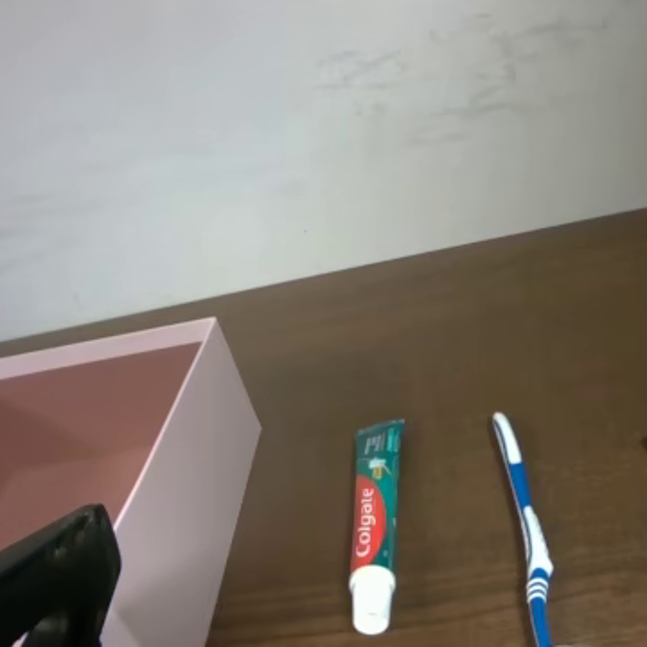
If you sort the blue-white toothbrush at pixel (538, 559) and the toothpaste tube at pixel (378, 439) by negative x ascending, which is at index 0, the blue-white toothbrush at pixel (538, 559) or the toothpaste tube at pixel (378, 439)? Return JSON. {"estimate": "the blue-white toothbrush"}
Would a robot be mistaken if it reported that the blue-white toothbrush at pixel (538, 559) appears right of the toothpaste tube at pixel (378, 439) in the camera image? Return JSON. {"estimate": "no"}
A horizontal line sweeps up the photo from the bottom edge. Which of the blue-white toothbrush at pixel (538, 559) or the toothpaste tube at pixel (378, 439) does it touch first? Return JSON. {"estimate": "the blue-white toothbrush"}
